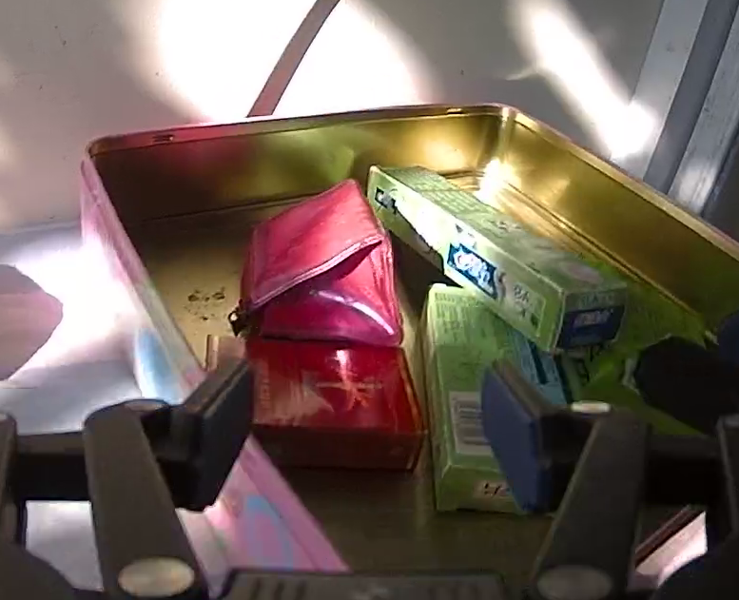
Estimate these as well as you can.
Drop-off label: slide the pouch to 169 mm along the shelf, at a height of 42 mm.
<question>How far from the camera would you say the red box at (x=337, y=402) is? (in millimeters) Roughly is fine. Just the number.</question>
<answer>281</answer>
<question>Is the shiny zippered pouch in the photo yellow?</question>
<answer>No, the zippered pouch is pink.</answer>
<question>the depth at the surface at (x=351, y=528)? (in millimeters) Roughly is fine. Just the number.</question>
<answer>264</answer>
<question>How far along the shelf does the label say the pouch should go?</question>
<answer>The label says it should go 169 mm along the shelf.</answer>
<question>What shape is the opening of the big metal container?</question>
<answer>Rectangular with rounded corners</answer>
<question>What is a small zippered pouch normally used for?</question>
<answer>Holding coins or small items</answer>
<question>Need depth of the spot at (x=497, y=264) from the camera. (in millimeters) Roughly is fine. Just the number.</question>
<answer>330</answer>
